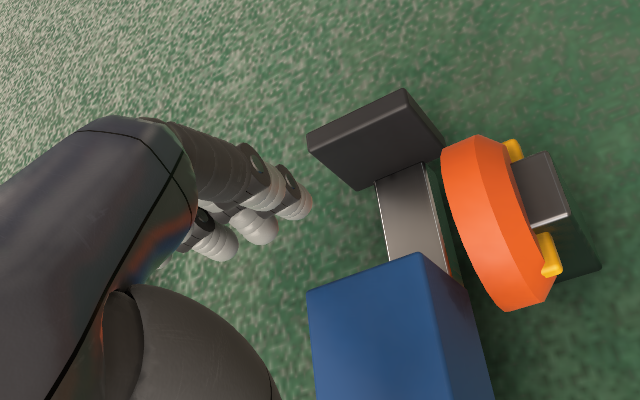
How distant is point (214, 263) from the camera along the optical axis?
0.394 metres

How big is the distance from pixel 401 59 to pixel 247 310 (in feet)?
0.596

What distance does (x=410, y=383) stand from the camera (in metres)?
0.197

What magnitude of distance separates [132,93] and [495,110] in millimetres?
336

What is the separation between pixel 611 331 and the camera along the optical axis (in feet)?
0.829

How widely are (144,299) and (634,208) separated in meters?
0.239

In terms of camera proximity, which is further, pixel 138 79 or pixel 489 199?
pixel 138 79

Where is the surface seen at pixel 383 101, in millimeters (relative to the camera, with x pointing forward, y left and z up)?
(279, -29, 45)

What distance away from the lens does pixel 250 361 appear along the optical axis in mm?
108

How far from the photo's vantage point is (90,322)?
87 mm

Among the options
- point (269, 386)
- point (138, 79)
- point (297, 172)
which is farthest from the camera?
point (138, 79)

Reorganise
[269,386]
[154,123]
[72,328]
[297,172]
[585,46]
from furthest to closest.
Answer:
[297,172] → [585,46] → [154,123] → [269,386] → [72,328]

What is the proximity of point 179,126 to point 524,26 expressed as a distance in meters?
0.252

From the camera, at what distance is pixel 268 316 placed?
13.90 inches

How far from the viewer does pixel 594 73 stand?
0.304 metres

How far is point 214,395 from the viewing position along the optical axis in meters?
0.099

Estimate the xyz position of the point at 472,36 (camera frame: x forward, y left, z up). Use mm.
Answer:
(355, -90, 96)

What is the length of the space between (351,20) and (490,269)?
25.3 cm

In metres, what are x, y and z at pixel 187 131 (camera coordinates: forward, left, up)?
(0.152, 0.033, 0.017)

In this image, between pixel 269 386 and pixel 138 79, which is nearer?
pixel 269 386

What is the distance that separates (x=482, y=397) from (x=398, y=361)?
0.037m

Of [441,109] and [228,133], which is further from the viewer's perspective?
[228,133]

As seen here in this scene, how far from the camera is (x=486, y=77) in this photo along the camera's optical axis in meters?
0.338
